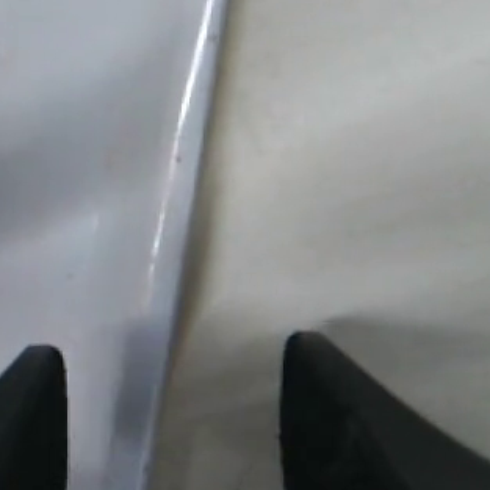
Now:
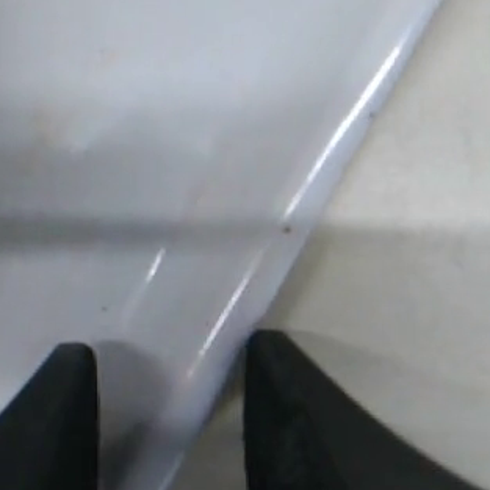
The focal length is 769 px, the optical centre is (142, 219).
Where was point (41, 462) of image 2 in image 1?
on the gripper
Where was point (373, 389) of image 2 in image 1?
[255, 219]
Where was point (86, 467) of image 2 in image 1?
on the gripper
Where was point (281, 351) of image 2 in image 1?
on the gripper
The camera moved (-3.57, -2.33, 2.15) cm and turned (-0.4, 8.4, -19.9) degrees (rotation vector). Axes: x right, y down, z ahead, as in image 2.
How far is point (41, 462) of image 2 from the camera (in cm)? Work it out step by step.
Same point in image 1: it moves with the camera, so can't triangulate
Estimated depth ~ 8.1 cm
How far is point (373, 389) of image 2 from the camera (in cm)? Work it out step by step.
Same point in image 1: (255, 219)
Lens distortion: small
Without the rotation = (255, 219) rotated by (0.4, -8.4, 19.9) degrees = (138, 233)
Shift in x = 138 - 373 = -235 px
Pixels from centre = 138 - 142 = -4 px
Depth = (focal length * move right - pixels from centre * move ahead) / shift = (769 * (-3.57) - (-4) * 2.15) / (-235) = (-2745.33 - (-8.6)) / (-235) = -2736.73 / (-235) = 11.6 cm
